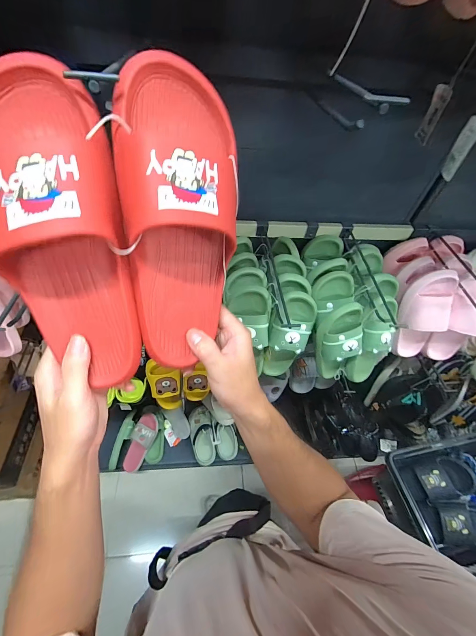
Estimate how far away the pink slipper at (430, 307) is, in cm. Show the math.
Edge pixels: (434, 270), (413, 356)
Physical span across the line of sight ≈ 22.7 cm
Span in the image = √((434 − 413)² + (356 − 270)²) = 89 px
Focal length ≈ 290 px
Distance = focal length × physical span ÷ span in the image = 290 × 22.7 ÷ 89 = 74.0 cm
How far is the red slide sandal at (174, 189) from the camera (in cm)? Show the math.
Edge pixels: (151, 49), (191, 367)
Physical span across the line of sight ≈ 28.9 cm
Span in the image = √((191 − 151)² + (367 − 49)²) = 321 px
Distance = focal length × physical span ÷ span in the image = 290 × 28.9 ÷ 321 = 26.1 cm
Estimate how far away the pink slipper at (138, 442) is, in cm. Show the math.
Edge pixels: (153, 412), (126, 472)
Physical span across the line of sight ≈ 29.7 cm
Span in the image = √((153 − 126)² + (472 − 412)²) = 66 px
Distance = focal length × physical span ÷ span in the image = 290 × 29.7 ÷ 66 = 130.5 cm
